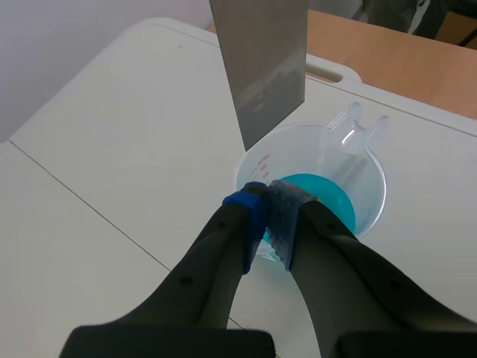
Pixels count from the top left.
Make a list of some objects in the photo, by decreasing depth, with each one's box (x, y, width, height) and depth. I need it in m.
- white cutting board: [10, 19, 467, 339]; 0.340 m
- clear plastic measuring cup: [235, 103, 153, 136]; 0.218 m

